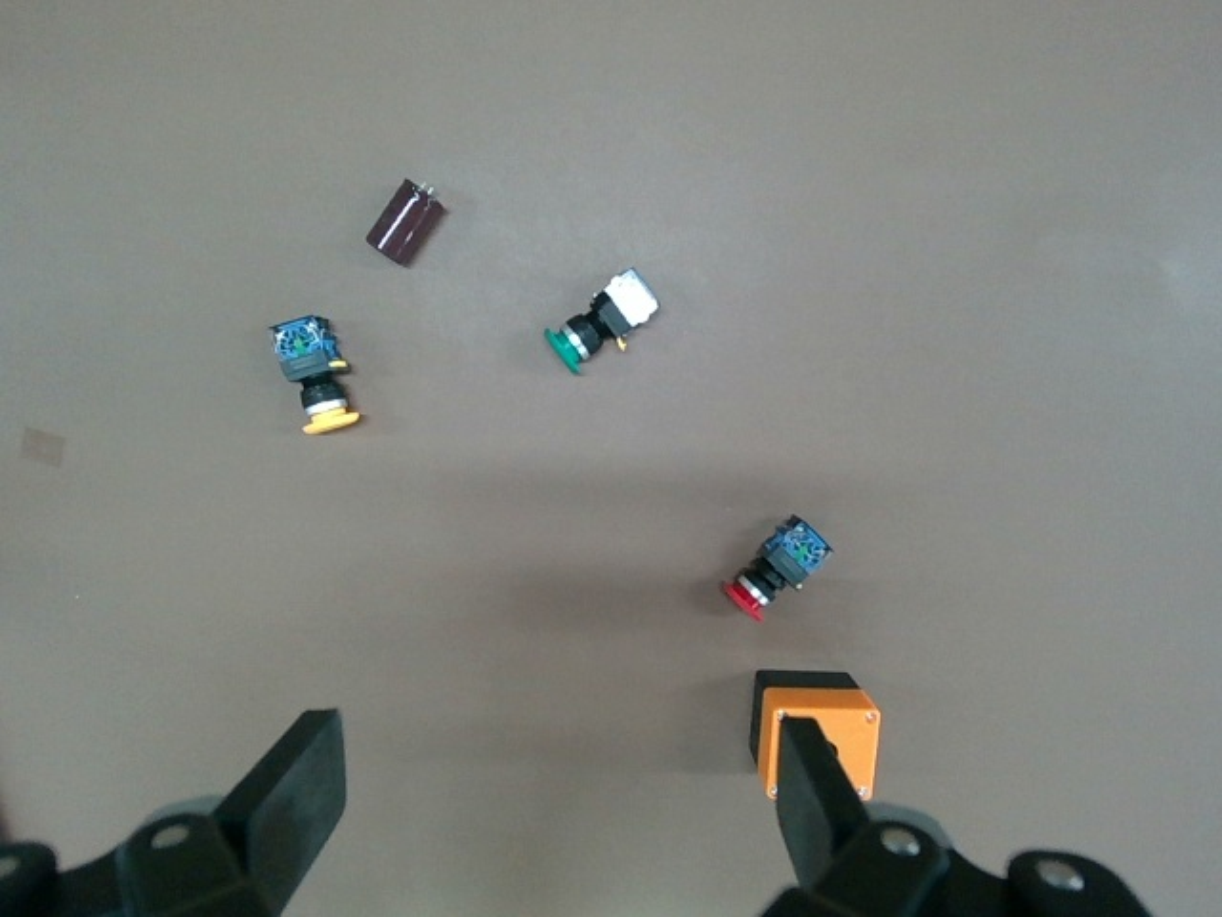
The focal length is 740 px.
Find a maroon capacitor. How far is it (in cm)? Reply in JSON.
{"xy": [413, 211], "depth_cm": 50.0}
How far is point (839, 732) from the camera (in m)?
0.525
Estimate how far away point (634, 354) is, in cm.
54.0
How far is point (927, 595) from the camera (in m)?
0.574
